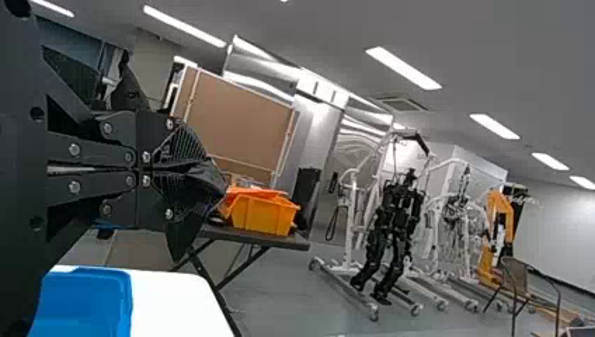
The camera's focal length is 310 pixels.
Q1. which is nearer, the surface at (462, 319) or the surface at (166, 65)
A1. It's the surface at (462, 319).

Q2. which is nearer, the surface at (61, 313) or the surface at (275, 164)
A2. It's the surface at (61, 313).

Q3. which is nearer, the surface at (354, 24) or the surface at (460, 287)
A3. It's the surface at (354, 24).

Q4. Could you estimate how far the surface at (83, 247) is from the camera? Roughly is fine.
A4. About 2.5m from the camera.

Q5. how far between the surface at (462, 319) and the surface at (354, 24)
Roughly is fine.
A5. About 3.3m.

